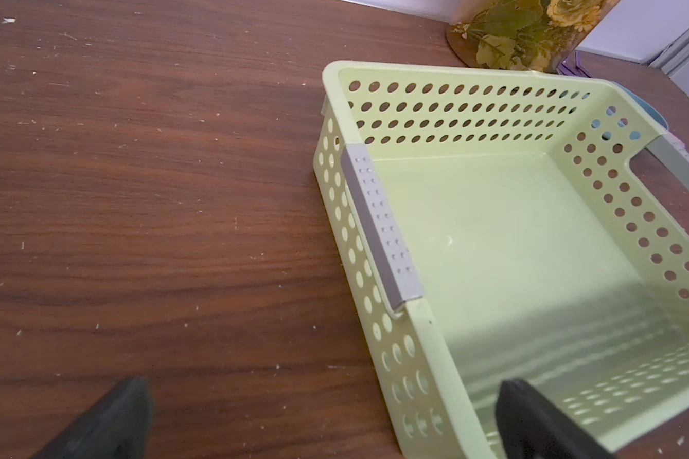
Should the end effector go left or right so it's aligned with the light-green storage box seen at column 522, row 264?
right
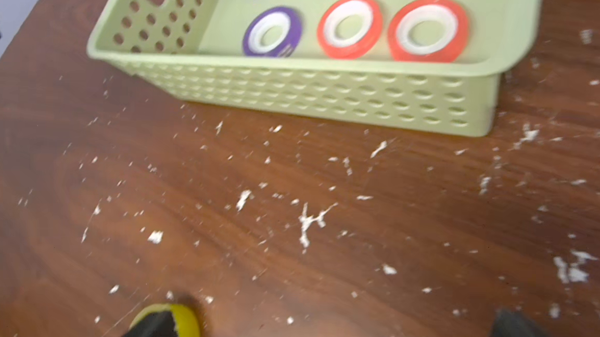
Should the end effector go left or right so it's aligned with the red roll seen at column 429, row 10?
right
